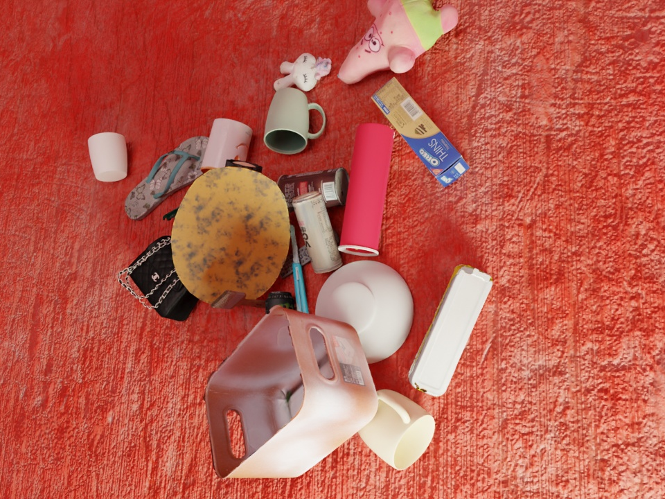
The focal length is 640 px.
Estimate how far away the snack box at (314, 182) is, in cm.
114.9
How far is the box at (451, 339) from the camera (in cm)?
99.2
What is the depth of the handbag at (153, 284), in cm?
125.3
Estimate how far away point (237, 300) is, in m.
1.122
